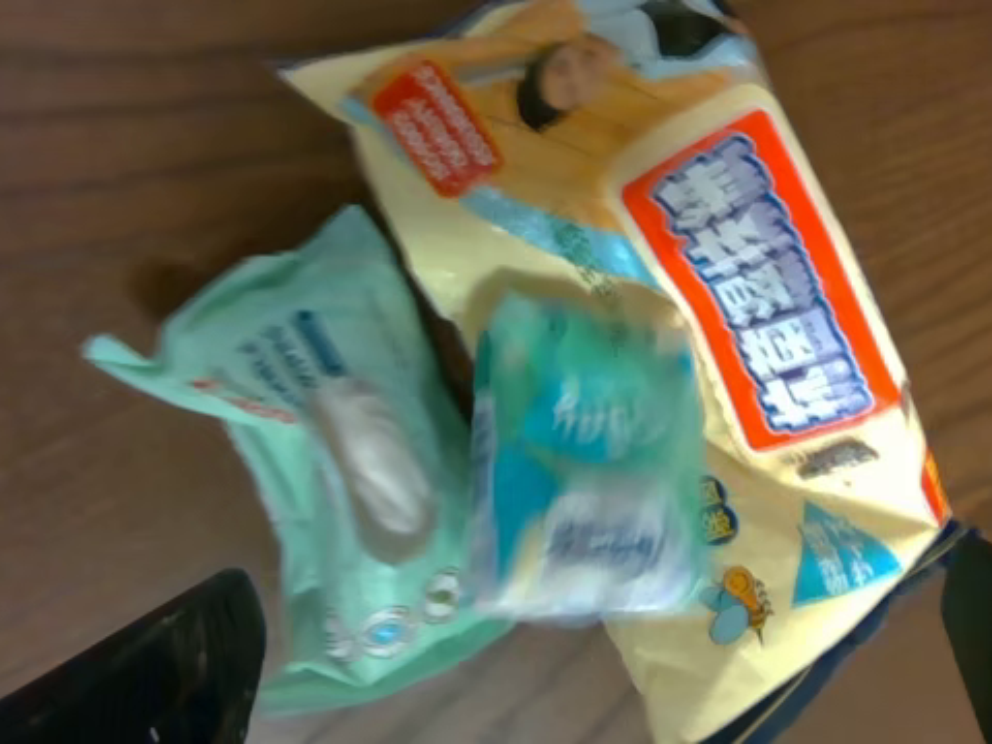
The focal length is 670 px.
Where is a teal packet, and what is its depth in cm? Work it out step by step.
Location: (294, 354)
Edges: (224, 275), (424, 676)
Apparent span = √((424 - 224)² + (676 - 275)²) = 448 px
Physical span ≈ 11.3 cm
Depth = focal length · physical span / apparent span = 670 · 11.3 / 448 = 16.9 cm
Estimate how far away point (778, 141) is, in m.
0.16
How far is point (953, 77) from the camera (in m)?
0.25
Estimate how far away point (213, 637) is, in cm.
8.3
